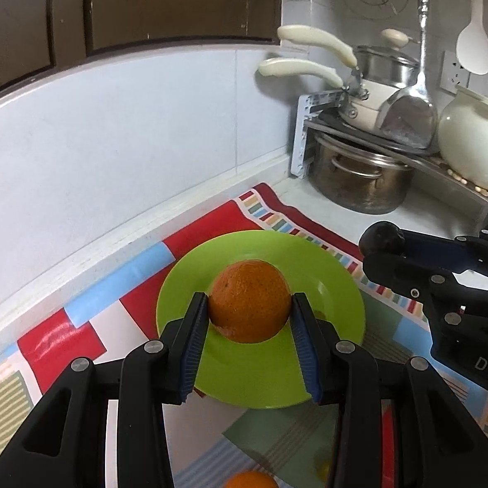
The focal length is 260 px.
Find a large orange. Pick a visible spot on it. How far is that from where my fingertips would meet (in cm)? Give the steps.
Where the fingertips would meet: pixel (248, 300), depth: about 13.1 cm
Large orange: pixel (250, 294), depth: about 10.3 cm
Forward = object depth - fingertip depth = 10.3 - 13.1 = -2.8 cm
Right of the fingertips: about 0.1 cm
Down from the fingertips: about -1.0 cm
Distance = sqrt(forward^2 + right^2 + down^2) = sqrt((-2.8)^2 + 0.1^2 + (-1.0)^2) = 3.0 cm
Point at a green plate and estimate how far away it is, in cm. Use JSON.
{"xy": [259, 374], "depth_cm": 20.5}
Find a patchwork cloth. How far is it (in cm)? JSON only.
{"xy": [215, 440], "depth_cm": 16.3}
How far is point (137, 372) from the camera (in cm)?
6.2
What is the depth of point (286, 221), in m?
0.376
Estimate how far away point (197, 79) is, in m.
0.257
